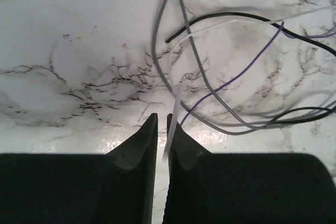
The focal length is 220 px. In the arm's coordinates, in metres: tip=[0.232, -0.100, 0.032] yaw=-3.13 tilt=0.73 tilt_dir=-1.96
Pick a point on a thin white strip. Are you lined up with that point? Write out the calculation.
Thin white strip: pixel (176, 97)
Going straight down, the gripper lands at: (145, 105)
Offset right in the picture ≈ 0.025 m
Offset up in the picture ≈ 0.005 m
Picture right, in the arm's axes = (cos(yaw), sin(yaw)) = (cos(-3.13), sin(-3.13)) = (-1.000, -0.012)
Picture up, in the arm's axes = (-sin(yaw), cos(yaw)) = (0.012, -1.000)
Move = offset right × picture right + offset up × picture up = 0.025 × (-1.000, -0.012) + 0.005 × (0.012, -1.000) = (-0.025, -0.005) m
Target = tip + move = (0.232, -0.100) + (-0.025, -0.005) = (0.207, -0.105) m
Length of the move = √((-0.025)² + (-0.005)²) = 0.025 m
Lined up (within 0.02 m)? 0.025 ≥ 0.02, so no
